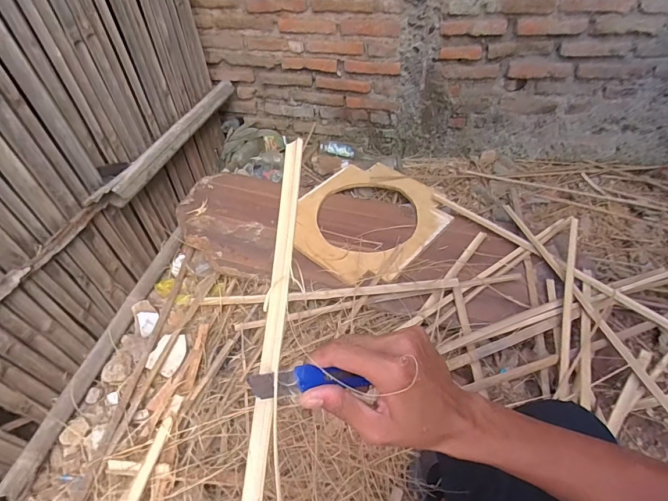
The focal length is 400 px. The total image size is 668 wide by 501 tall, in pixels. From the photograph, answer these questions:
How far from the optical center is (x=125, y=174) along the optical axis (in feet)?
3.52

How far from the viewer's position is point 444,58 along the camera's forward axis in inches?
53.26

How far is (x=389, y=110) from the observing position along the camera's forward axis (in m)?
1.49

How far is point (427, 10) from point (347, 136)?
523 mm

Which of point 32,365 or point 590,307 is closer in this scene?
point 32,365

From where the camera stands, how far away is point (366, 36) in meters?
1.34

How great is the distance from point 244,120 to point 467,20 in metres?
0.92

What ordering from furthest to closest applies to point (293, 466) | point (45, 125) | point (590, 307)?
point (590, 307) → point (45, 125) → point (293, 466)

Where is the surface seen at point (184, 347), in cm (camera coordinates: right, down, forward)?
(-38.7, 25.4, 104.7)

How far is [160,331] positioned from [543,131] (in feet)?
4.82

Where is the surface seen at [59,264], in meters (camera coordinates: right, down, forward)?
(-0.632, 0.033, 0.935)

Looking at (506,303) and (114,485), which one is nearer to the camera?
(114,485)

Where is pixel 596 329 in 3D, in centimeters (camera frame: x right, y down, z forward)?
(64.5, 19.3, 95.6)

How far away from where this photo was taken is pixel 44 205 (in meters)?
0.89

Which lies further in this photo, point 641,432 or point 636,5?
point 636,5

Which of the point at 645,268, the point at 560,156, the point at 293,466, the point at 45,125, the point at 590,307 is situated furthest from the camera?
the point at 560,156

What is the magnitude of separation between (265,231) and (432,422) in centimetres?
104.2

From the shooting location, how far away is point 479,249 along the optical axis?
116.6cm

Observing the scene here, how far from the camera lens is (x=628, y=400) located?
2.968 feet

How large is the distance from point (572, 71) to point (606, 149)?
13.60 inches

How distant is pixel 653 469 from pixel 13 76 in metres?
1.15

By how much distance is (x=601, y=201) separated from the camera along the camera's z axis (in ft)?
4.42

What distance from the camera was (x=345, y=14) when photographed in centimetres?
131.4
